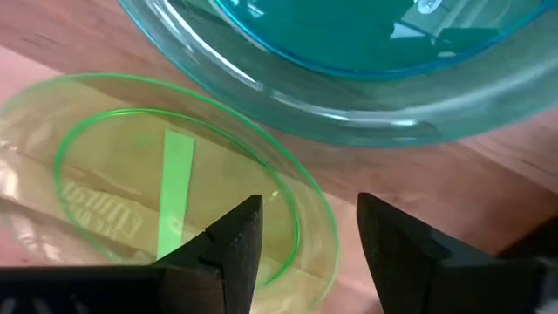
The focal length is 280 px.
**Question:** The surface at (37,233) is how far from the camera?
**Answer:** Roughly 15.7 cm.

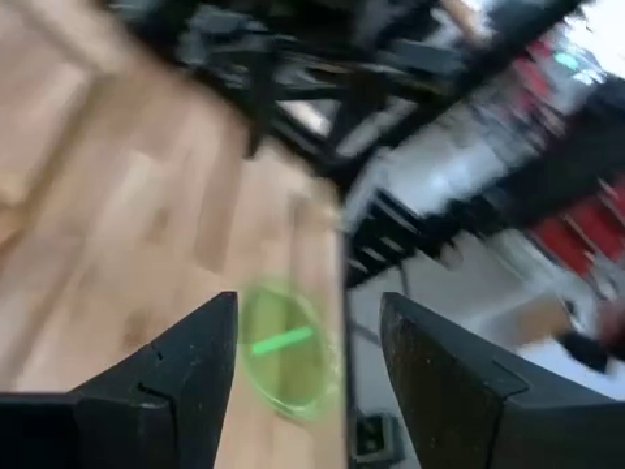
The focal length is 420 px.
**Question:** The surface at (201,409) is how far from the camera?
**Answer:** Roughly 7.0 cm.

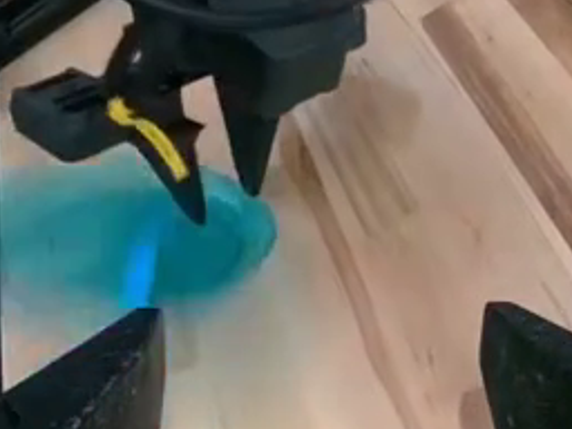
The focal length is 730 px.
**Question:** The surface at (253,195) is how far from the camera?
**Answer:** Roughly 39.6 cm.

